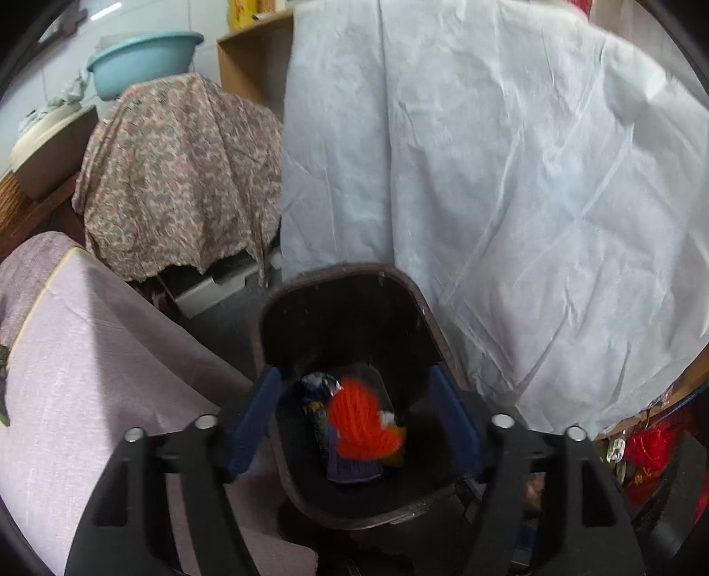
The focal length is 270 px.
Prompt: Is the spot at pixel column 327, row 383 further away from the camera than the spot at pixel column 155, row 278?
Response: No.

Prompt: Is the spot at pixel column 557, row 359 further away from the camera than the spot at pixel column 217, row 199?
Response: No.

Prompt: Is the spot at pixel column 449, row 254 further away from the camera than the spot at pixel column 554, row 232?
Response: Yes.

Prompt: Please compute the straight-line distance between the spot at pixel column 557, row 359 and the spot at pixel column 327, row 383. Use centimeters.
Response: 38.7 cm.

